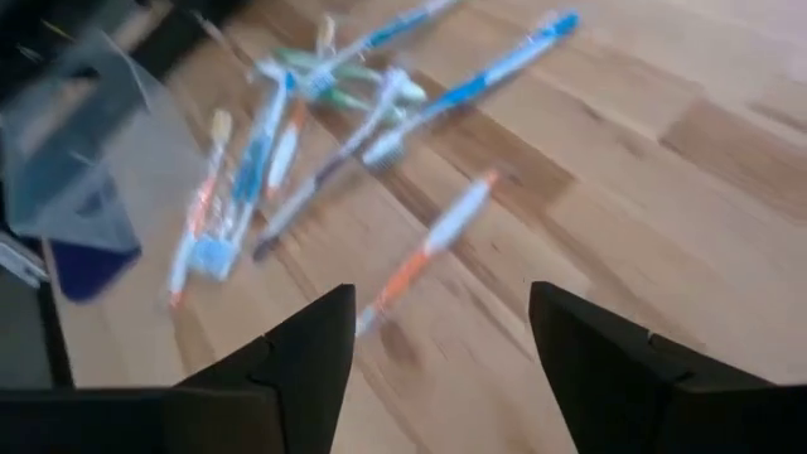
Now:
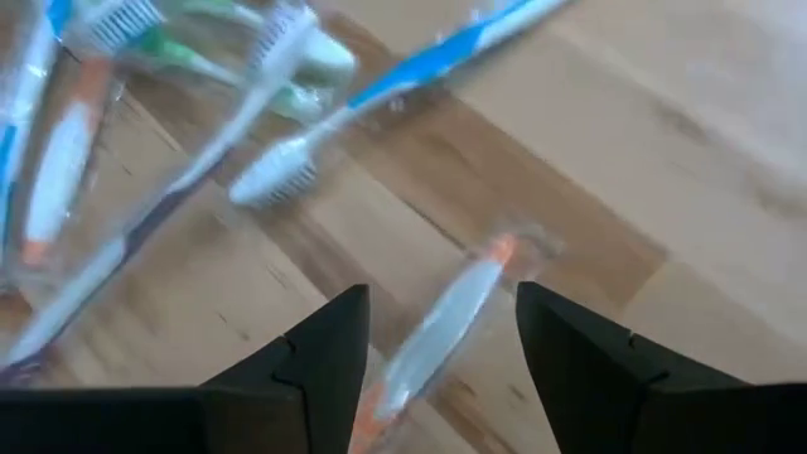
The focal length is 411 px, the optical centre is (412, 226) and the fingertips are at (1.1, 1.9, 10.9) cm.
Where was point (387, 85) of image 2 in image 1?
[440, 104]
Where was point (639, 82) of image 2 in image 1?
[574, 95]
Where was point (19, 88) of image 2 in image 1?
[271, 119]
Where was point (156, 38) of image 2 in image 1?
[331, 90]
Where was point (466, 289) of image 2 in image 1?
[469, 197]
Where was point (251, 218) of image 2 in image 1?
[373, 174]
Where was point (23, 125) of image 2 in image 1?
[271, 136]
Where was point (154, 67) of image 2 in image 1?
[328, 104]
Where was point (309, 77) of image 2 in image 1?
[401, 103]
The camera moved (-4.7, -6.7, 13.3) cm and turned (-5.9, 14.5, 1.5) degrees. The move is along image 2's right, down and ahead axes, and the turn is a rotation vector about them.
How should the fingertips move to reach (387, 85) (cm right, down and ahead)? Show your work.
In image 1: (440, 104)
Lens distortion: small
Without the rotation = (440, 104) rotated by (5.9, -14.5, -1.5) degrees = (330, 54)
Shift in x = 330 - 387 = -57 px
Pixels from centre = 330 - 412 = -82 px
Depth = (focal length * move right - pixels from centre * move ahead) / shift = (411 * (-4.7) - (-82) * 13.3) / (-57) = (-1931.7 - (-1090.6)) / (-57) = -841.1 / (-57) = 14.8 cm
Right of the camera = (x - centre x) * depth / focal length = (387 - 412) * 14.8 / 411 = -0.9 cm
Down from the camera = (y - centre y) * depth / focal length = (85 - 226) * 14.8 / 411 = -5.1 cm
Offset = (right, down, depth) - fingertips = (-0.9, -5.1, 14.8) - (1.1, 1.9, 10.9) = (-2.0, -7.0, 3.9) cm
If I closed now, would that point be between the fingertips? no
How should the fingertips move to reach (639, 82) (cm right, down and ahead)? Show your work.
In image 1: (574, 95)
Lens distortion: small
Without the rotation = (574, 95) rotated by (5.9, -14.5, -1.5) degrees = (462, 54)
Shift in x = 462 - 639 = -177 px
Pixels from centre = 462 - 412 = 50 px
Depth = (focal length * move right - pixels from centre * move ahead) / shift = (411 * (-4.7) - 50 * 13.3) / (-177) = (-1931.7 - 665) / (-177) = -2596.7 / (-177) = 14.7 cm
Right of the camera = (x - centre x) * depth / focal length = (639 - 412) * 14.7 / 411 = 8.1 cm
Down from the camera = (y - centre y) * depth / focal length = (82 - 226) * 14.7 / 411 = -5.2 cm
Offset = (right, down, depth) - fingertips = (8.1, -5.2, 14.7) - (1.1, 1.9, 10.9) = (7.0, -7.1, 3.8) cm
If I closed now, would that point be between the fingertips? no
